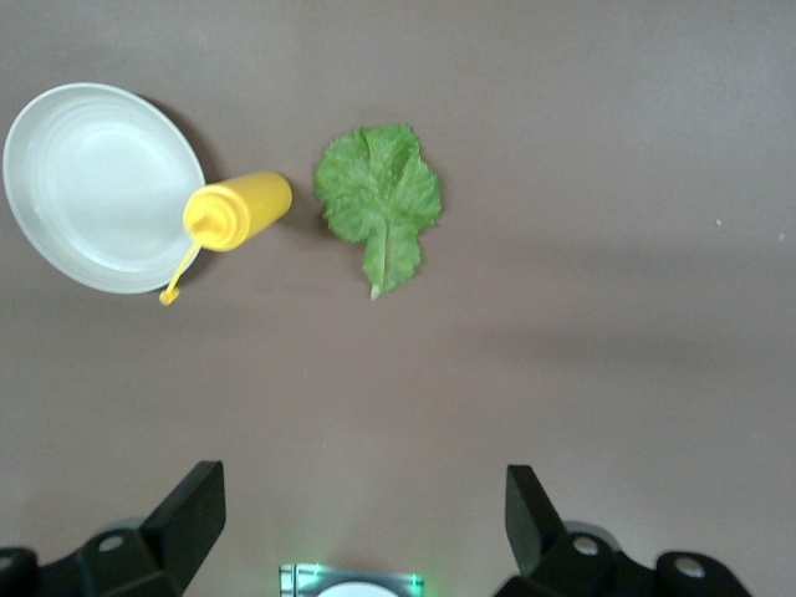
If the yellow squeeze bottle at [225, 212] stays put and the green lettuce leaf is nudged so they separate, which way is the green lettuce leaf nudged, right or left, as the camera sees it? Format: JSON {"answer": "right"}
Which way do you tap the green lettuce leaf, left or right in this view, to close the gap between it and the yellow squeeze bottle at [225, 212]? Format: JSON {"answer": "left"}
